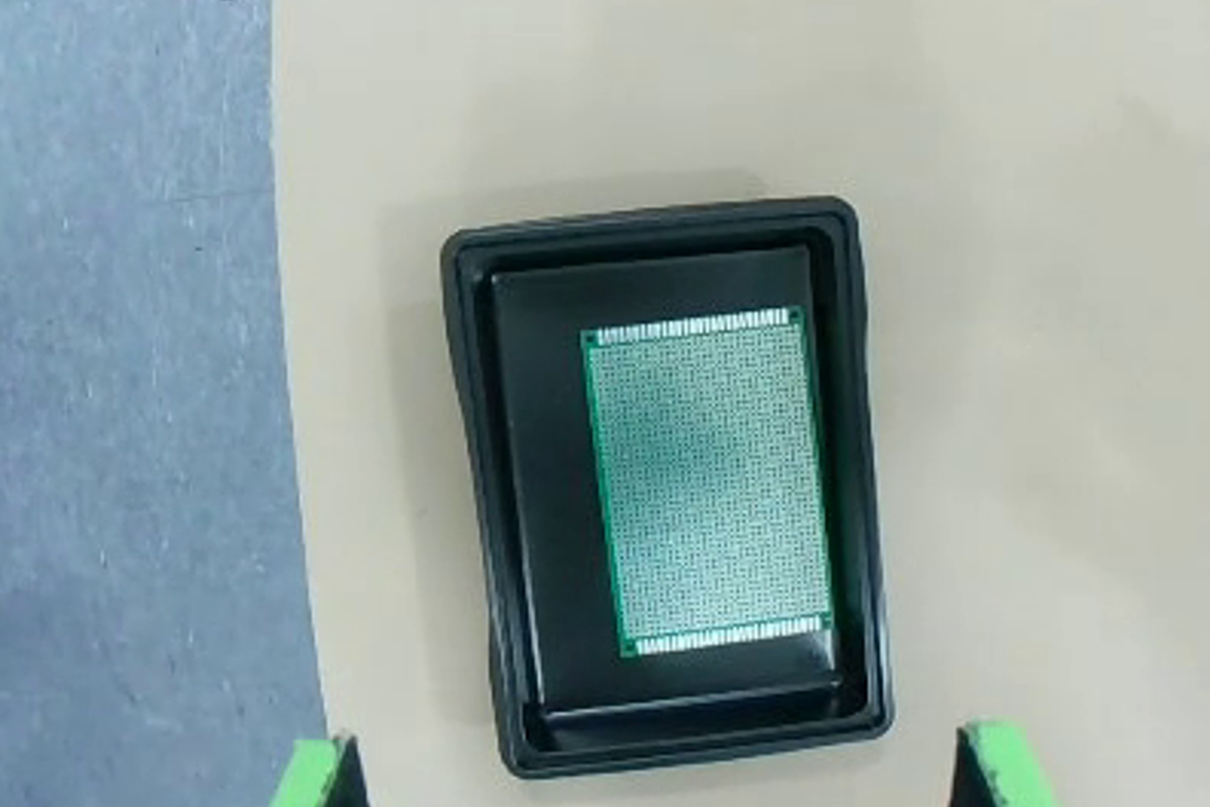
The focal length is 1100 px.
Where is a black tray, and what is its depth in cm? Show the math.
Location: (548, 291)
Edge pixels: (645, 211), (700, 758)
Span in the image = √((700 − 645)² + (758 − 211)²) = 550 px
True span ≈ 19.0 cm
Depth = focal length × true span ÷ span in the image = 1100 × 19.0 ÷ 550 = 38.0 cm
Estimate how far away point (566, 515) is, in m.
0.391
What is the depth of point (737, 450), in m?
0.394
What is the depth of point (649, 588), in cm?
39.6
